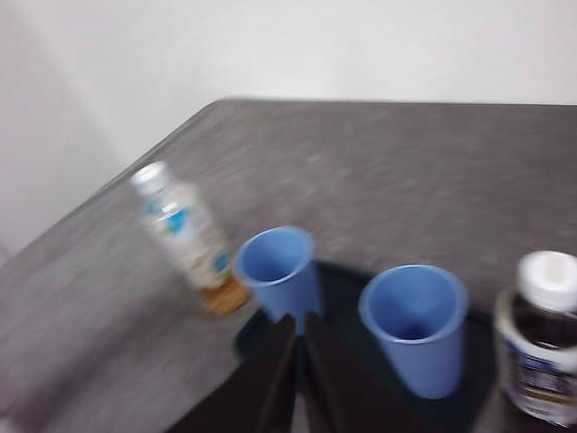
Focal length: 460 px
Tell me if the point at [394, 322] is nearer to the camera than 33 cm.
No

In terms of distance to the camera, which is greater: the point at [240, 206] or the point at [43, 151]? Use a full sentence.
Between the point at [240, 206] and the point at [43, 151], the one lying at greater depth is the point at [43, 151].

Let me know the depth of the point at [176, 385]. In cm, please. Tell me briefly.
The depth of the point at [176, 385] is 51.6 cm.

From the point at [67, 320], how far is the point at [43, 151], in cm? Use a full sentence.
As the crow flies, the point at [67, 320] to the point at [43, 151] is 85.6 cm.

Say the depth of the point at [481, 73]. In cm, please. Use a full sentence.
The distance from the camera to the point at [481, 73] is 73.4 cm.

